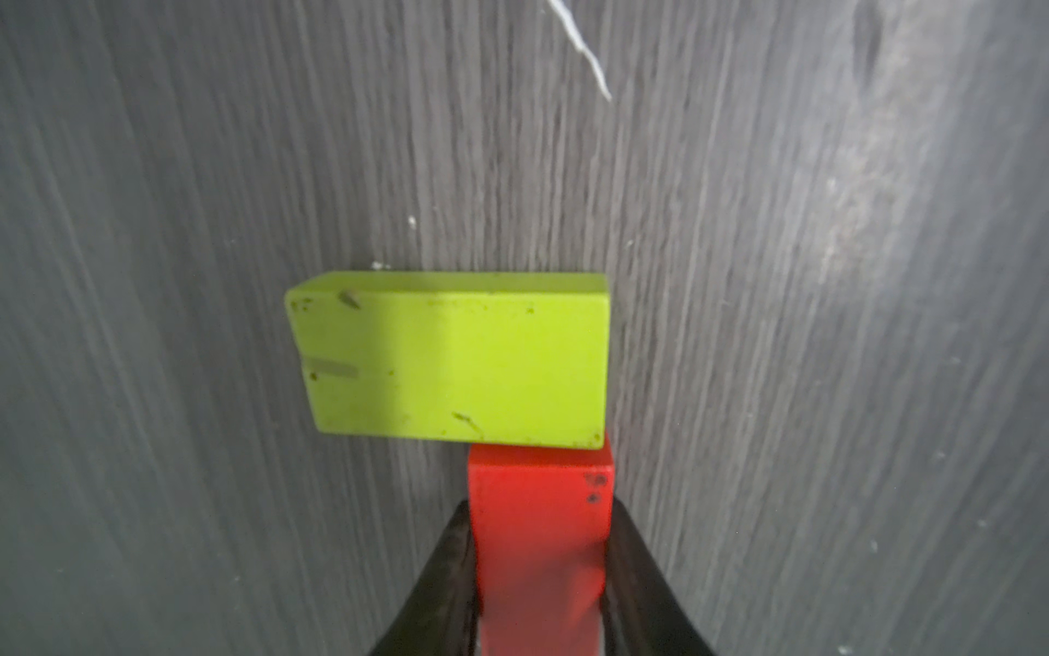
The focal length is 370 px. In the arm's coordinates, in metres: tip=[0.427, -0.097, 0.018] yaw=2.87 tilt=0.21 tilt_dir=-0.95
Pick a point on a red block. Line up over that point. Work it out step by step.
Red block: pixel (540, 528)
Where the gripper would land: (533, 523)
Gap right in the picture ~ 0.003 m
Gap up in the picture ~ 0.014 m
Picture right, in the arm's axes = (cos(yaw), sin(yaw)) = (cos(2.87), sin(2.87)) = (-0.963, 0.268)
Picture up, in the arm's axes = (-sin(yaw), cos(yaw)) = (-0.268, -0.963)
Move = gap right * picture right + gap up * picture up = 0.003 * (-0.963, 0.268) + 0.014 * (-0.268, -0.963) = (-0.007, -0.013) m
Target = tip + move = (0.427, -0.097) + (-0.007, -0.013) = (0.420, -0.110) m
Length of the move = sqrt((-0.007)**2 + (-0.013)**2) = 0.015 m
Lined up before moving (within 0.02 m)? 0.015 < 0.02, so yes
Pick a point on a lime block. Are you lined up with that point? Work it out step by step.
Lime block: pixel (453, 358)
Where the gripper would land: (533, 523)
Gap right in the picture ~ -0.013 m
Gap up in the picture ~ 0.049 m
Picture right, in the arm's axes = (cos(yaw), sin(yaw)) = (cos(2.87), sin(2.87)) = (-0.963, 0.268)
Picture up, in the arm's axes = (-sin(yaw), cos(yaw)) = (-0.268, -0.963)
Move = gap right * picture right + gap up * picture up = -0.013 * (-0.963, 0.268) + 0.049 * (-0.268, -0.963) = (-0.001, -0.051) m
Target = tip + move = (0.427, -0.097) + (-0.001, -0.051) = (0.426, -0.148) m
Length of the move = sqrt((-0.001)**2 + (-0.051)**2) = 0.051 m
Lined up (within 0.02 m)? 0.051 >= 0.02, so no
